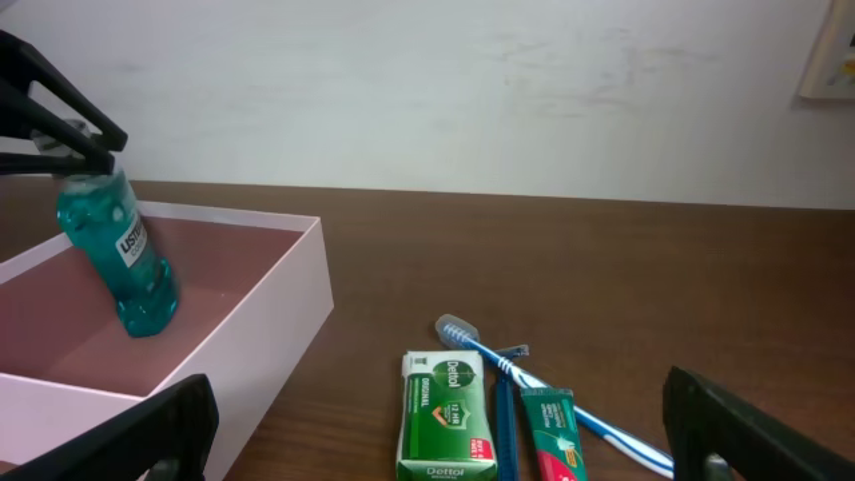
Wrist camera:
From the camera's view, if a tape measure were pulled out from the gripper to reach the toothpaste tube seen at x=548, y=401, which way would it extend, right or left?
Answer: right
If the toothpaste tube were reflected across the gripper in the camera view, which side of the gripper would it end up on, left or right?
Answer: left
